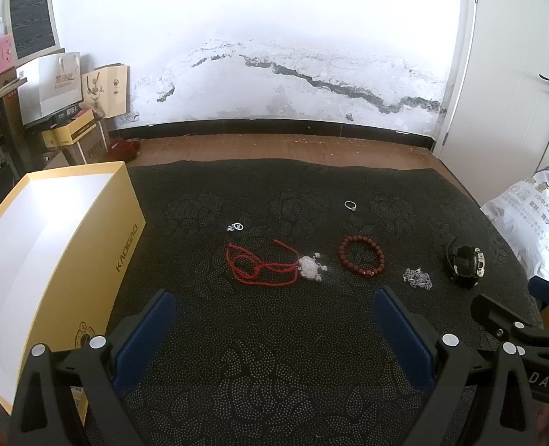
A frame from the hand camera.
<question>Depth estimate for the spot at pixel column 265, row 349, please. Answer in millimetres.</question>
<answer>223 millimetres</answer>
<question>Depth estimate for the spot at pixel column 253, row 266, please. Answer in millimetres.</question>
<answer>297 millimetres</answer>
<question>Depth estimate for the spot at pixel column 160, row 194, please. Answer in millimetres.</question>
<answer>388 millimetres</answer>
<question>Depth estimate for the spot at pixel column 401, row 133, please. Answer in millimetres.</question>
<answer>1579 millimetres</answer>
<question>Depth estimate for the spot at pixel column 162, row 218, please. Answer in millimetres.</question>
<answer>346 millimetres</answer>
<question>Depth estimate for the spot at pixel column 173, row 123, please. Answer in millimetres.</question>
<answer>1464 millimetres</answer>
